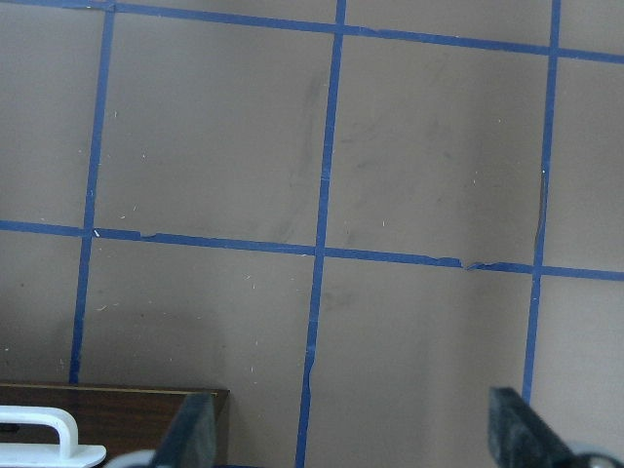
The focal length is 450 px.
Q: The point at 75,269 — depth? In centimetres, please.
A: Somewhere near 47.1 cm.
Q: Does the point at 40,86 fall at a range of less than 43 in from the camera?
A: yes
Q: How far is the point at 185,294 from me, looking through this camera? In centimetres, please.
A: 47.6 cm or so.
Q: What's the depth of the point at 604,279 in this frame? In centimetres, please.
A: The point at 604,279 sits about 49.4 cm away.
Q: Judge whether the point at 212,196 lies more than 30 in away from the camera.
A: no
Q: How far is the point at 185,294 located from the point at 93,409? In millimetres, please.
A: It comes to 135 mm.
